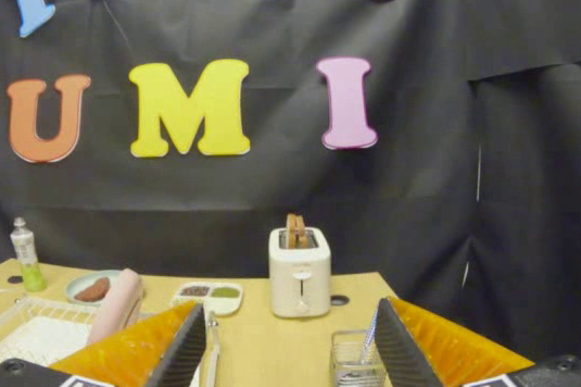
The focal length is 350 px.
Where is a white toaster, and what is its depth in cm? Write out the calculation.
Location: (301, 266)
Edge pixels: (269, 272), (330, 272)
Size in pixels = 330 − 269 = 61 px
Real size ≈ 11.9 cm
Depth = focal length × real size ÷ size in pixels = 350 × 11.9 ÷ 61 = 68.3 cm
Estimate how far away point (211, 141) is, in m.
0.947
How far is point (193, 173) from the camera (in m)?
0.944
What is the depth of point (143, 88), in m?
0.907
